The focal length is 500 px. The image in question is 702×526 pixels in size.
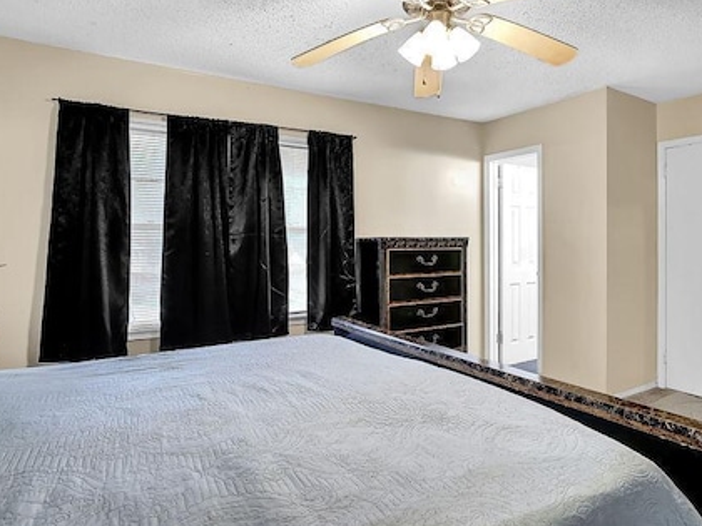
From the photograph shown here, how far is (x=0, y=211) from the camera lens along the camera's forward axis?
10.5ft

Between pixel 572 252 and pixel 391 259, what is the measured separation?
5.01ft

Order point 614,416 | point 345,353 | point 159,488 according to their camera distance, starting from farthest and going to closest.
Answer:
point 345,353 → point 614,416 → point 159,488

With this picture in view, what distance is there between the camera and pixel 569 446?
118cm

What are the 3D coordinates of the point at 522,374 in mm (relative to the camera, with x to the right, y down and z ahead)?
(626, 406, 1762)

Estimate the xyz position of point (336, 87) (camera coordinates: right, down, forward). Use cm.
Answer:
(-9, -137, 390)

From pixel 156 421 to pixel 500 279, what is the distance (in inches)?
156

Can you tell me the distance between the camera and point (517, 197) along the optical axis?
5131 millimetres

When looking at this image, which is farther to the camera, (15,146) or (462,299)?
(462,299)

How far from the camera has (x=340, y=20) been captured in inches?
106

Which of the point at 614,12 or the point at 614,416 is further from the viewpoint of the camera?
the point at 614,12

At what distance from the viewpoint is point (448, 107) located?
437 cm

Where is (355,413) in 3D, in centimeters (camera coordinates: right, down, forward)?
(2, 44, 151)

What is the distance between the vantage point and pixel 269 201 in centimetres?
387

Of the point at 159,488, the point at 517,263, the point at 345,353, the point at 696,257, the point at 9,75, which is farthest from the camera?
the point at 517,263

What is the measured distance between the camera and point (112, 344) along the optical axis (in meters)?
3.43

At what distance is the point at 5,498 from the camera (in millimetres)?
1129

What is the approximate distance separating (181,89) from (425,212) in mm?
2228

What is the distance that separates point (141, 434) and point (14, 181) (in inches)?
97.0

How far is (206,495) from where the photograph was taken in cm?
108

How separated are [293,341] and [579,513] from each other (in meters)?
1.74

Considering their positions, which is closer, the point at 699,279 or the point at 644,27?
the point at 644,27

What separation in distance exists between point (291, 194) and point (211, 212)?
668mm
